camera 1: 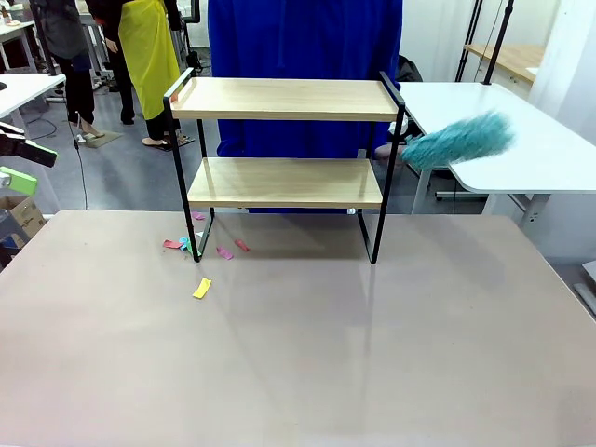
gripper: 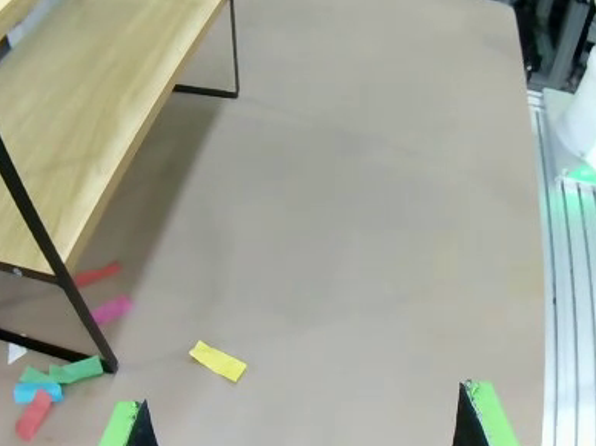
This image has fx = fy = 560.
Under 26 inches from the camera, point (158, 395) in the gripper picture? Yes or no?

Yes

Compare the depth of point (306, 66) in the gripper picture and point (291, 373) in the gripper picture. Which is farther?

Point (306, 66) in the gripper picture

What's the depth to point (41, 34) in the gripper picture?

21.3 inches

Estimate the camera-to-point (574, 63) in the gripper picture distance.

87.0 inches

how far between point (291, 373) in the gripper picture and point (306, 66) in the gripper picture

17.9 inches

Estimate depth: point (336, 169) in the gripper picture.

25.3 inches

